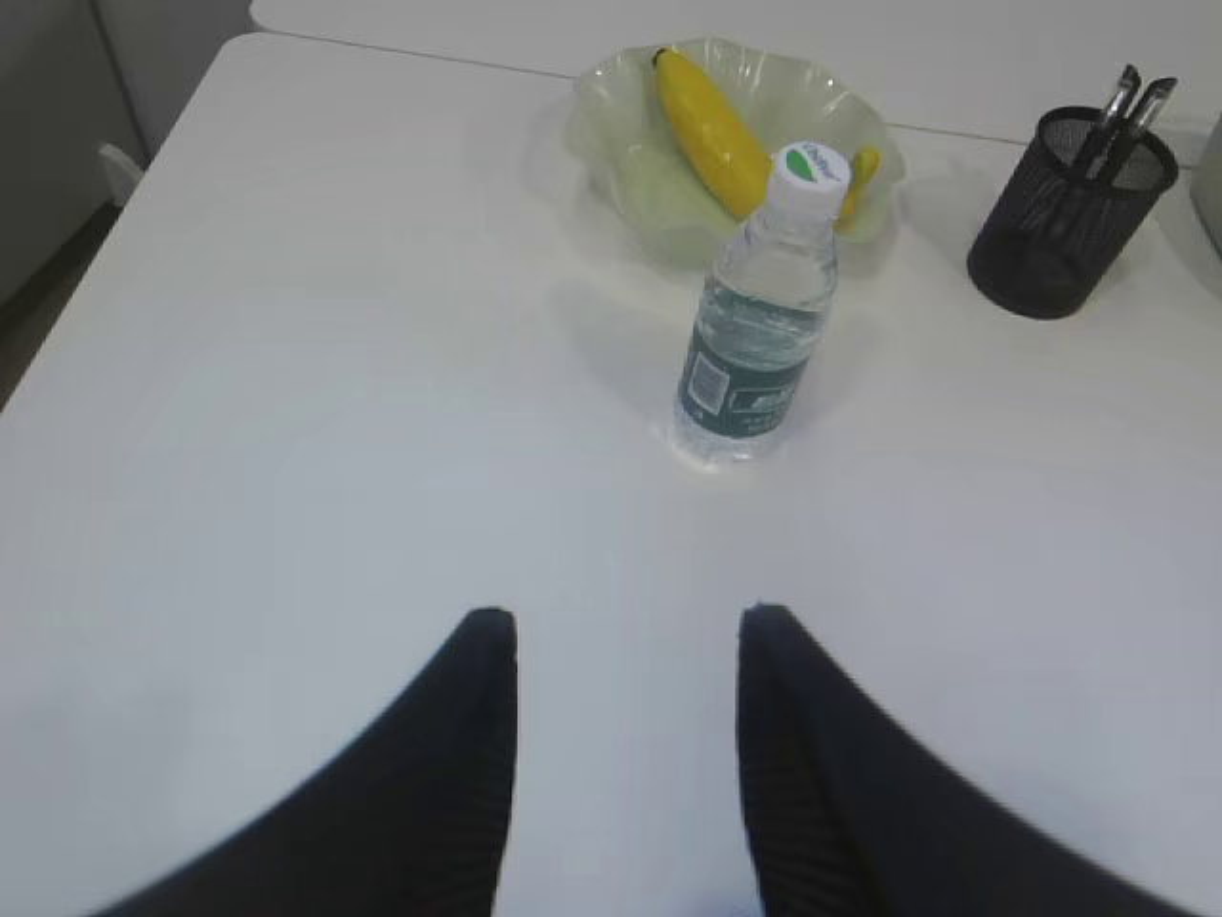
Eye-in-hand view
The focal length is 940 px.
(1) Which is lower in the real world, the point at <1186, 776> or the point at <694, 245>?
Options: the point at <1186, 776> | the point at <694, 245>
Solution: the point at <1186, 776>
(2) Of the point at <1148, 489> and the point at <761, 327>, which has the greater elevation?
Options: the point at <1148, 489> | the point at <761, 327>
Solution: the point at <761, 327>
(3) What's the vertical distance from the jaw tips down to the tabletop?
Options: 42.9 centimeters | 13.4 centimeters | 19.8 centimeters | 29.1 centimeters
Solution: 29.1 centimeters
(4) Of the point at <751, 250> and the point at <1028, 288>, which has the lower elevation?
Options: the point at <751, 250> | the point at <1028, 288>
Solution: the point at <1028, 288>
